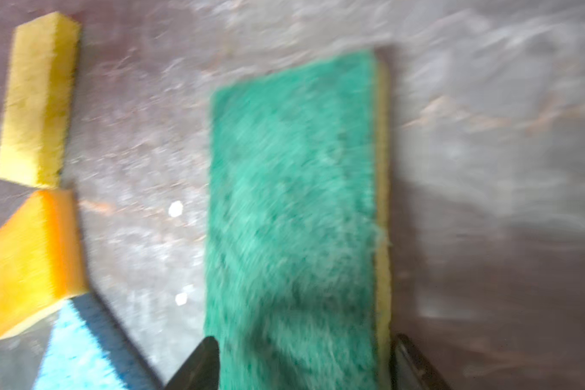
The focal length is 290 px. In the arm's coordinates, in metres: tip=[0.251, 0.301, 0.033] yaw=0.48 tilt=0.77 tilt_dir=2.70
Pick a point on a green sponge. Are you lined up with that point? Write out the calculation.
Green sponge: pixel (298, 306)
Where the gripper would land if it went straight down: (300, 350)
Error right in the image: about -0.001 m
Error up in the image: about 0.014 m
Image right, in the arm's axes = (cos(yaw), sin(yaw)) = (cos(0.48), sin(0.48)) = (0.887, 0.462)
Image up, in the arm's axes = (-sin(yaw), cos(yaw)) = (-0.462, 0.887)
Move = error right * image right + error up * image up = -0.001 * (0.887, 0.462) + 0.014 * (-0.462, 0.887) = (-0.007, 0.012) m
Goal = tip + move = (0.251, 0.301) + (-0.007, 0.012) = (0.244, 0.313) m
Distance to move = sqrt((-0.007)^2 + 0.012^2) = 0.014 m
Lined up (within 0.02 m)? 0.014 < 0.02, so yes
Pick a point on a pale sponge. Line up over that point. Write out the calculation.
Pale sponge: pixel (46, 38)
Where the gripper would land if it went straight down: (300, 350)
Error right in the image: about -0.209 m
Error up in the image: about 0.170 m
Image right, in the arm's axes = (cos(yaw), sin(yaw)) = (cos(0.48), sin(0.48)) = (0.887, 0.462)
Image up, in the arm's axes = (-sin(yaw), cos(yaw)) = (-0.462, 0.887)
Move = error right * image right + error up * image up = -0.209 * (0.887, 0.462) + 0.170 * (-0.462, 0.887) = (-0.264, 0.054) m
Goal = tip + move = (0.251, 0.301) + (-0.264, 0.054) = (-0.013, 0.355) m
Distance to move = sqrt((-0.264)^2 + 0.054^2) = 0.269 m
Lined up before moving (within 0.02 m)? 0.269 >= 0.02, so no
